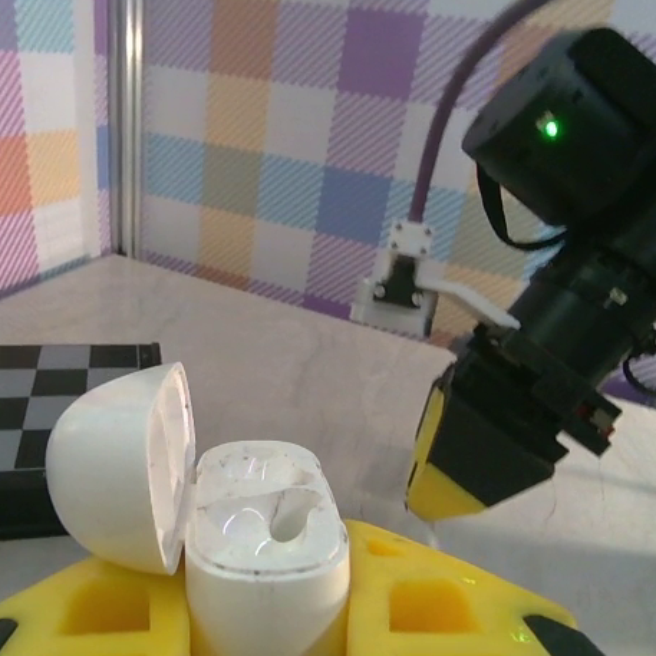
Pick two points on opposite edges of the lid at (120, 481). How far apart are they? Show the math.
Physical size ≈ 2.3 cm
Edges: (120, 378), (120, 564)
Apparent size = 564 - 378 = 186 px
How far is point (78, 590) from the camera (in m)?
0.065
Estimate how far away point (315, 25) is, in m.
0.658
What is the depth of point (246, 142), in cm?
74.9
